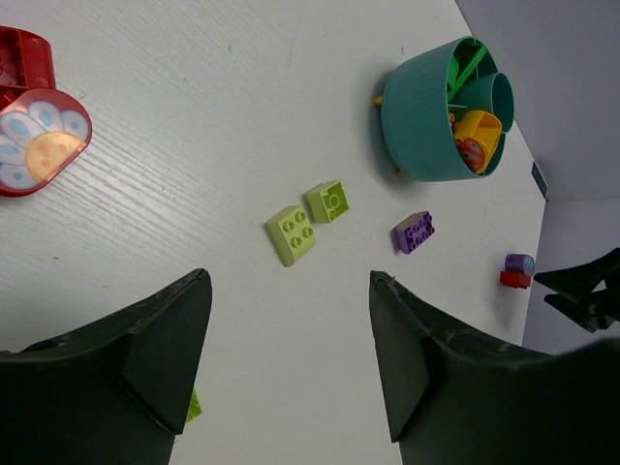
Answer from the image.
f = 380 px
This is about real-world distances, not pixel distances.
### Measure the spot at pixel (340, 268) to the spot at pixel (77, 424), straight line.
0.346 m

### What distance is the spot at pixel (77, 424) from the camera at?
0.065 m

### Guess how far the spot at pixel (96, 408) is from the lens.
0.068 m

### camera to the spot at pixel (453, 299) distance pls
0.570 m

### I'd like the distance from the camera to the spot at pixel (31, 340).
0.223 m

### how far away is the spot at pixel (32, 116) from the spot at pixel (31, 340)
0.129 m

### I'd like the distance from the camera to the spot at pixel (340, 268).
0.402 m

### Less than 0.1 m between the lens and the spot at pixel (198, 105)?
no

